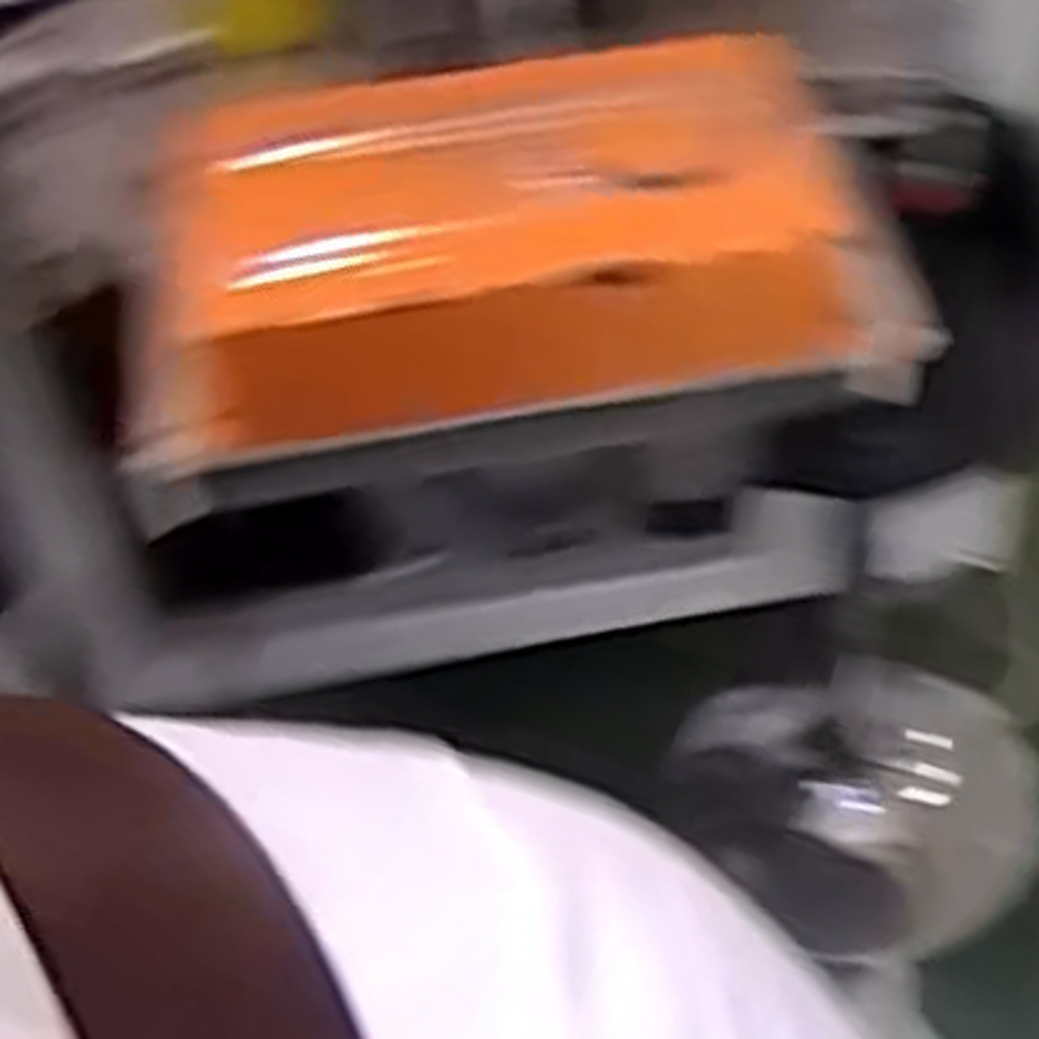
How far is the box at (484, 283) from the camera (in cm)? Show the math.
Endpoints: (128, 424), (930, 313)
Actual span ~ 45.1 cm
Span in the image = sqrt((930 - 128)**2 + (424 - 313)**2) = 810 px
Focal length ~ 1680 px
Depth = focal length * actual span / span in the image = 1680 * 45.1 / 810 = 93.5 cm
